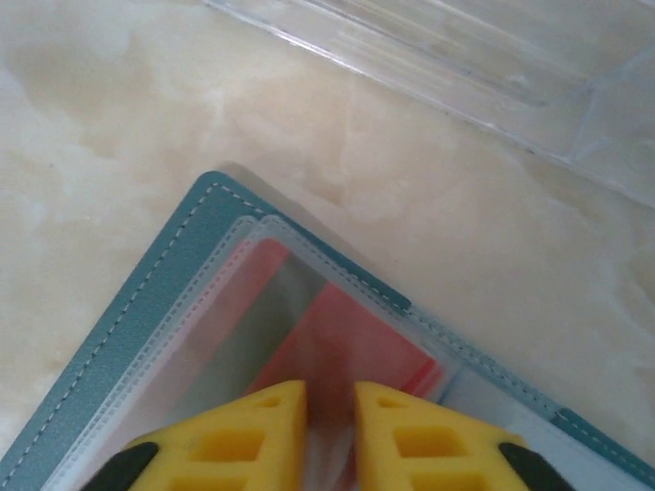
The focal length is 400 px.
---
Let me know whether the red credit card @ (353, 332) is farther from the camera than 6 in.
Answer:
no
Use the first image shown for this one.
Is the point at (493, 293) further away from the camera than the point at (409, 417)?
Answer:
yes
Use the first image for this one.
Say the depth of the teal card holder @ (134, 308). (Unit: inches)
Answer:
3.8 in
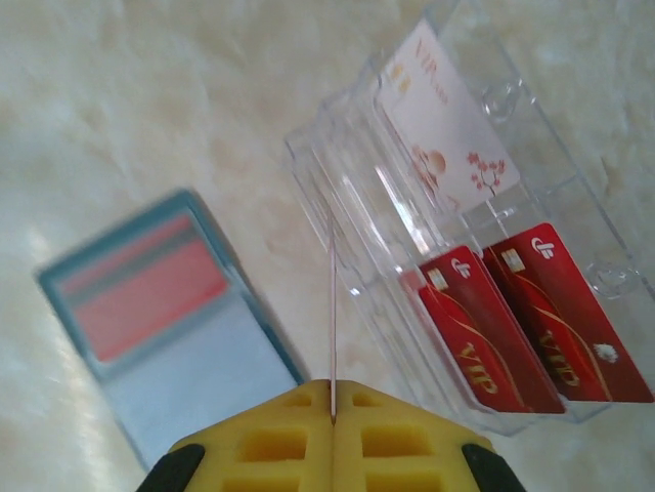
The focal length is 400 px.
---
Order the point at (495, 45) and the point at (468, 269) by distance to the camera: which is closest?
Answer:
the point at (468, 269)
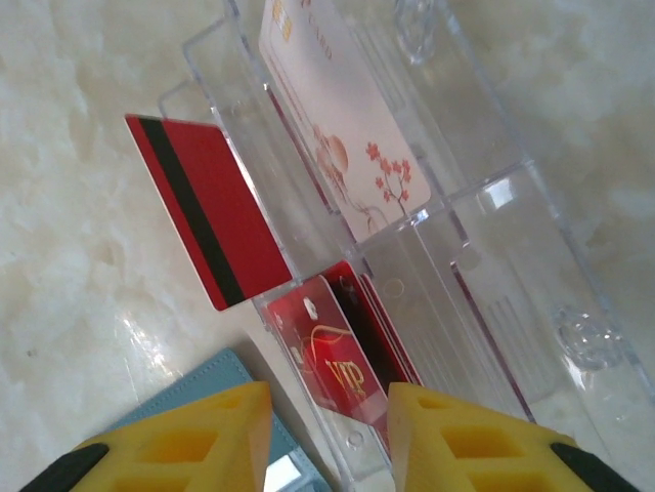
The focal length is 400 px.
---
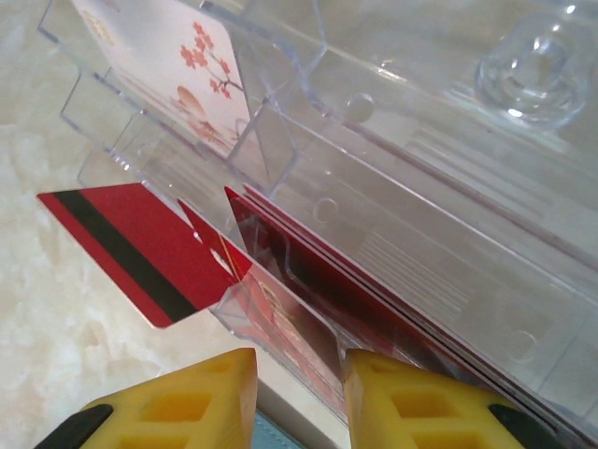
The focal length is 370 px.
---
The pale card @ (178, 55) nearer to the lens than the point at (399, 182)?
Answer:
yes
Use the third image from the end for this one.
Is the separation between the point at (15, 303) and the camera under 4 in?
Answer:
no
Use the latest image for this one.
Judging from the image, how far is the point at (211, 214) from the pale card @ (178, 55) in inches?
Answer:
3.7 in
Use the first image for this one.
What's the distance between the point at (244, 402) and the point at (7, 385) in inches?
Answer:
2.5 in
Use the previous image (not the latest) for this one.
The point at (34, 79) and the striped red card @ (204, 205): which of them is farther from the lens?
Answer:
the point at (34, 79)
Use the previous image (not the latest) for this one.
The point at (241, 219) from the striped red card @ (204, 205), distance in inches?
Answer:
0.7 in
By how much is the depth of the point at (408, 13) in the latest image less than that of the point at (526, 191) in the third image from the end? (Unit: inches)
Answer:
4.4 in
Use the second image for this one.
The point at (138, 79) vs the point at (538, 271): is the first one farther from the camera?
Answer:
yes
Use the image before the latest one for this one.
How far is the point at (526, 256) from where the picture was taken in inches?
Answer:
7.4 in
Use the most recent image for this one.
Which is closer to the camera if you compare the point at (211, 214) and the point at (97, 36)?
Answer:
the point at (97, 36)
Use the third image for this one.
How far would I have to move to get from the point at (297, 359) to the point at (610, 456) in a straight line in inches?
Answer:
5.9 in
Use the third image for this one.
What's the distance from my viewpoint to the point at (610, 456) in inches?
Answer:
7.2 in
